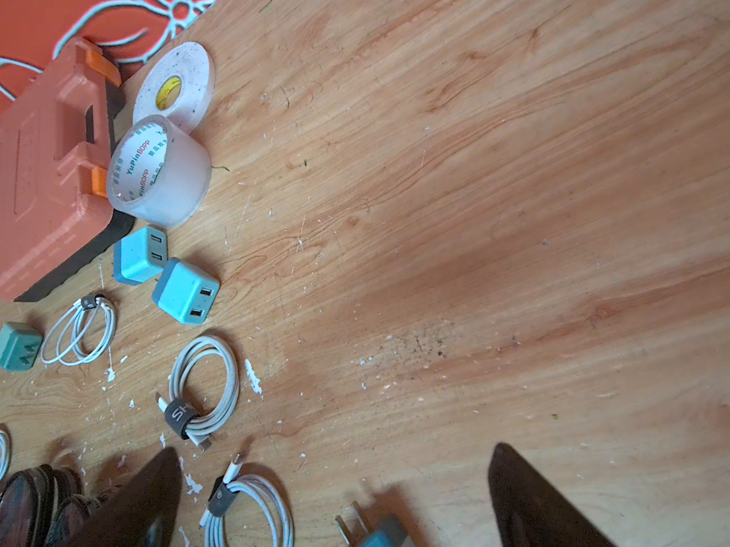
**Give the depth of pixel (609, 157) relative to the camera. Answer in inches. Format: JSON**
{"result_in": 8.5}

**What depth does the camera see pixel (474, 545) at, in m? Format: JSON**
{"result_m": 0.196}

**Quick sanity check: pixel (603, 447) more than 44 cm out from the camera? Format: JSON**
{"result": false}

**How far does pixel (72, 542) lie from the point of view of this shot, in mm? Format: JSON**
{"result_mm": 62}

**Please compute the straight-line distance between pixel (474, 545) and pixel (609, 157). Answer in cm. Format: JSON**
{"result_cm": 21.6}

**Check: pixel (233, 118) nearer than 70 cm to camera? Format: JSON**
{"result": true}

